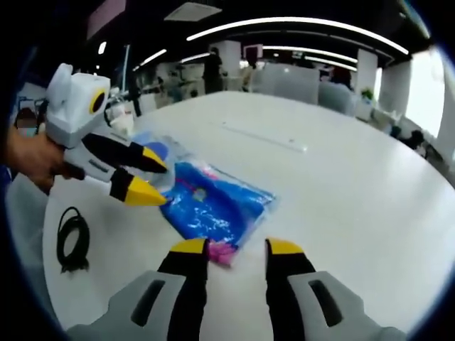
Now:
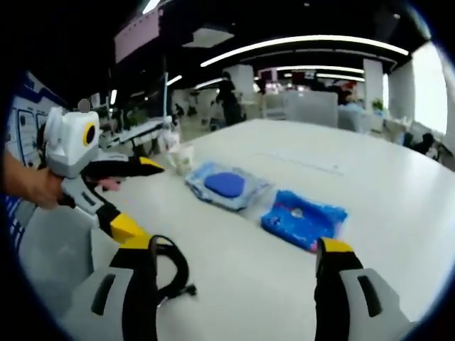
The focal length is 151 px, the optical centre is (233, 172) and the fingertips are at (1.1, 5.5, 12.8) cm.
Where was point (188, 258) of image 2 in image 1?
[91, 231]
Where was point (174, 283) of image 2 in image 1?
[74, 253]
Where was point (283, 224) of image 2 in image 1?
[178, 208]
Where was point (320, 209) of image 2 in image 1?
[226, 194]
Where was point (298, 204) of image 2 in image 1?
[202, 182]
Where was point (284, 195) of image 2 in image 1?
[181, 169]
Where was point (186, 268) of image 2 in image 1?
[87, 242]
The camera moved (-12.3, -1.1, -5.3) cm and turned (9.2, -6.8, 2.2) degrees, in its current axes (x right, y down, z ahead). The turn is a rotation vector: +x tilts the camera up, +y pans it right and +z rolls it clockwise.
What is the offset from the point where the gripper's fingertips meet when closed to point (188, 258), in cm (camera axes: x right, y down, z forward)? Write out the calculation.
Match in image 1: (91, 231)
Lens distortion: too large to triangulate
Estimated depth: about 19.6 cm
Right of the camera: about -7.0 cm
Down from the camera: about 13.0 cm
Offset = (right, down, depth) - fingertips = (-7.0, 13.0, 19.6) - (1.1, 5.5, 12.8) = (-8.1, 7.5, 6.8) cm
Between the fingers? no
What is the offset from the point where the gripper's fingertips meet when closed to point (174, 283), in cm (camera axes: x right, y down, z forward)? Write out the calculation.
Match in image 1: (74, 253)
Lens distortion: too large to triangulate
Estimated depth: about 14.8 cm
Right of the camera: about -7.8 cm
Down from the camera: about 14.5 cm
Offset = (right, down, depth) - fingertips = (-7.8, 14.5, 14.8) - (1.1, 5.5, 12.8) = (-8.9, 9.0, 2.0) cm
Between the fingers? no
